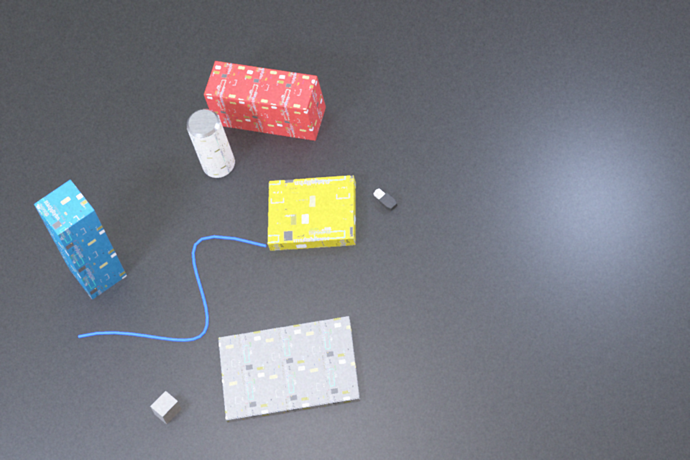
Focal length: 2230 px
* **the can at (210,143) ↔ the plug at (386,200) distance (m):** 0.29
* **depth of the box at (312,213) (m):** 3.52
* **the block at (166,407) → the spot at pixel (260,131) length (m):** 0.51
* **direct distance the spot at pixel (315,114)–the box at (312,213) (m):** 0.17
* **the block at (166,407) distance from lens (m):** 3.39
